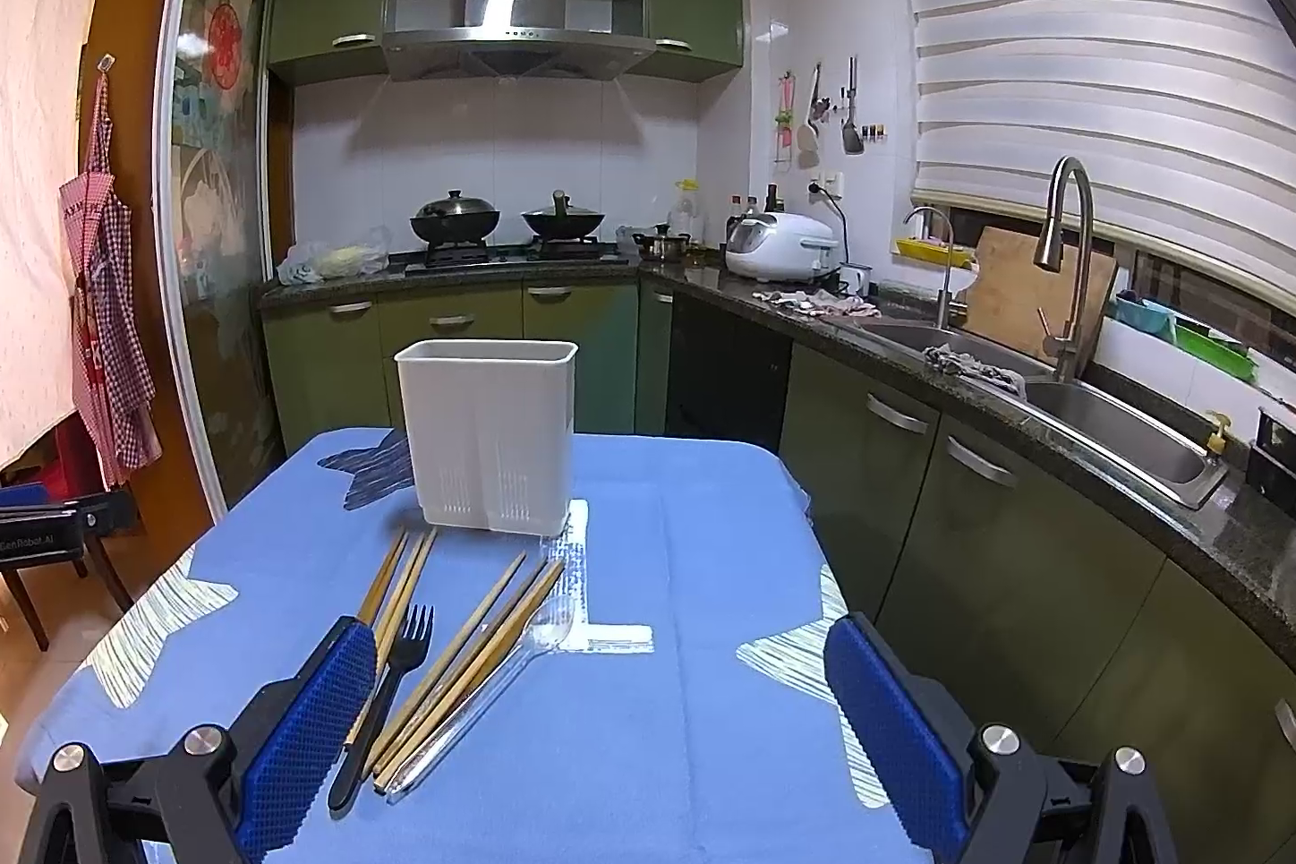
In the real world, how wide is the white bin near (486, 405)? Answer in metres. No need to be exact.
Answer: 0.14 m.
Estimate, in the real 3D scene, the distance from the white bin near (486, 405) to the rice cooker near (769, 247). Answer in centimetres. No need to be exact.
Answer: 131 cm.
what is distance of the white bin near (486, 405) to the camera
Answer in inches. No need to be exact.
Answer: 17 in.
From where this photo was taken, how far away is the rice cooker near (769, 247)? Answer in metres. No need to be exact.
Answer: 1.43 m.
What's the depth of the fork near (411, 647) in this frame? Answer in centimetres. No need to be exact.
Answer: 35 cm.
